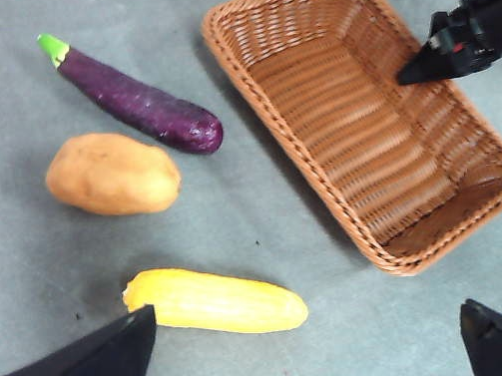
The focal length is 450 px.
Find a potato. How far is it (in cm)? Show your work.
Pixel: (104, 174)
Edge pixels: (113, 134), (113, 214)
Size in the image = 214 − 134 = 80 px
Real size ≈ 6.0 cm
Depth = focal length × real size ÷ size in the image = 450 × 6.0 ÷ 80 = 33.8 cm
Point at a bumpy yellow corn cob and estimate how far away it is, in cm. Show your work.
Pixel: (188, 298)
Edge pixels: (123, 293), (307, 309)
Size in the image = √((307 − 123)² + (309 − 293)²) = 185 px
Real size ≈ 13.5 cm
Depth = focal length × real size ÷ size in the image = 450 × 13.5 ÷ 185 = 32.8 cm
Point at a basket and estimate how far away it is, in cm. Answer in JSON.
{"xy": [405, 164], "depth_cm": 47.1}
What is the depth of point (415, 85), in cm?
47.1
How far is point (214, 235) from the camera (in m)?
0.386
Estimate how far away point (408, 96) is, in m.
0.482
